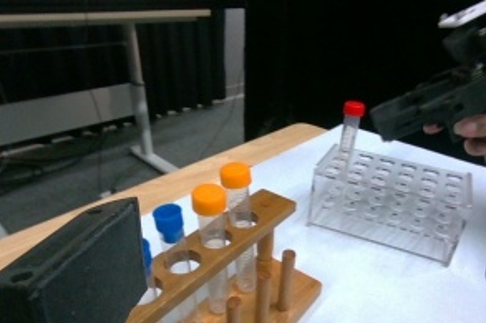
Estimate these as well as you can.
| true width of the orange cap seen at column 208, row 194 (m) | 0.02 |
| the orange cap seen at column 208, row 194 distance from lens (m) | 0.22 |
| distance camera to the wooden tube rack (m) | 0.28 |
